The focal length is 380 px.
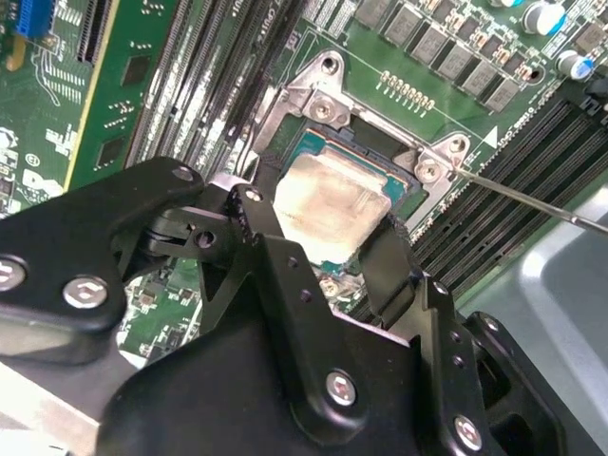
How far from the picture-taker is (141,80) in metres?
0.117

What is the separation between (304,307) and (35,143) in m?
0.132

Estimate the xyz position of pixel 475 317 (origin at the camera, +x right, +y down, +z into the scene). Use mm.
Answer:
(52, 27, 113)

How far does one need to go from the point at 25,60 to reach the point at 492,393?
17.6cm

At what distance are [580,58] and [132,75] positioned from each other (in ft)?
0.453

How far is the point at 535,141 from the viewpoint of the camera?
5.33 inches

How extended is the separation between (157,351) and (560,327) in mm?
198

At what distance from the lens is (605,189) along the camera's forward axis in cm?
15.1

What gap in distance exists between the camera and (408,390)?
78 millimetres

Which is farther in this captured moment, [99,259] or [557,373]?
[557,373]

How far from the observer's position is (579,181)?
0.479ft

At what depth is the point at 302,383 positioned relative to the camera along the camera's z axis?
0.198ft

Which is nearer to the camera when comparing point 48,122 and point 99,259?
point 99,259

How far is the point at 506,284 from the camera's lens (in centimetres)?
17.3

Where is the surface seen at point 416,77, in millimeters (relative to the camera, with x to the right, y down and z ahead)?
(39, -50, 127)

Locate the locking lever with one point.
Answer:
(532, 201)

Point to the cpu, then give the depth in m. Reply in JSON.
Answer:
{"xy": [332, 199], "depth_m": 0.143}

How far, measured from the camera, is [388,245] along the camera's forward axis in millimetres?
141
